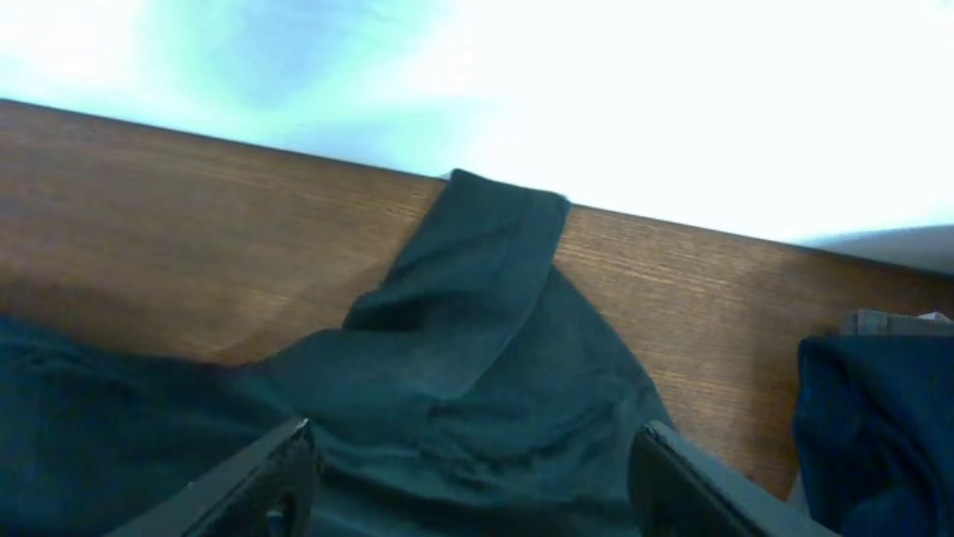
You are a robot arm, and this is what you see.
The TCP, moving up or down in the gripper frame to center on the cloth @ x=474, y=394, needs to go 9 centimeters down.
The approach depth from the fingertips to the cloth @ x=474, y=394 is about 13 centimeters.
